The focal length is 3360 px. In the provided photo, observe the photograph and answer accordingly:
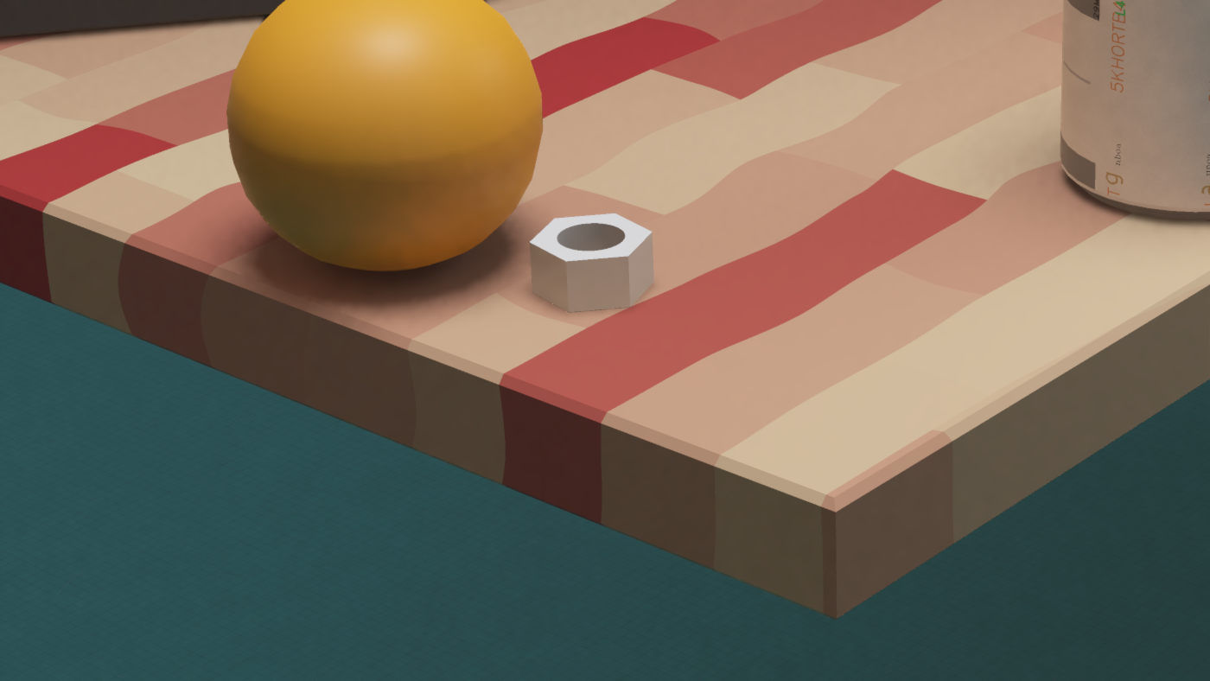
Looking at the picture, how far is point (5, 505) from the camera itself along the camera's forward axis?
2.384 meters

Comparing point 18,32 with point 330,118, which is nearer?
point 330,118

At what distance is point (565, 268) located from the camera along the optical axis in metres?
0.793

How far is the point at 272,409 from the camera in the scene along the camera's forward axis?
2.504 m

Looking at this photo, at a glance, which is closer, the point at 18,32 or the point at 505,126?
the point at 505,126

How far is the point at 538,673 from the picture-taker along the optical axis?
2150 millimetres

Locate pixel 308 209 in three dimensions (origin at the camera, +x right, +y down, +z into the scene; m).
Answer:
(-0.070, -0.031, 0.792)

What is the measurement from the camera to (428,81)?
0.783m

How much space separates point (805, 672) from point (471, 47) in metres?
1.384

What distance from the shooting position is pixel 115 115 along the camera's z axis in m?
0.925

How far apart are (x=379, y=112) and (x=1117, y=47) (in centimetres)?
18.2

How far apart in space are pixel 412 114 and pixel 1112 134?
0.579ft

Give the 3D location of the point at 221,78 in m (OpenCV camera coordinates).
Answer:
(-0.108, -0.074, 0.947)

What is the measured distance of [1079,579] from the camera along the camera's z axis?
2.230 metres

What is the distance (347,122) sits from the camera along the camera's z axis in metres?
0.781

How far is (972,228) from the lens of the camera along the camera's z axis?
83.3 cm

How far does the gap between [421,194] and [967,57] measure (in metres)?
0.214

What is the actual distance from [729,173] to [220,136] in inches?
5.56

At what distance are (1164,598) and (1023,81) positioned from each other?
1.330 meters

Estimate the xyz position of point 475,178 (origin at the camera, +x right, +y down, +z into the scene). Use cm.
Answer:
(-3.0, -3.8, 79.2)

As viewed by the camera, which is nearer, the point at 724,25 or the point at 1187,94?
the point at 1187,94
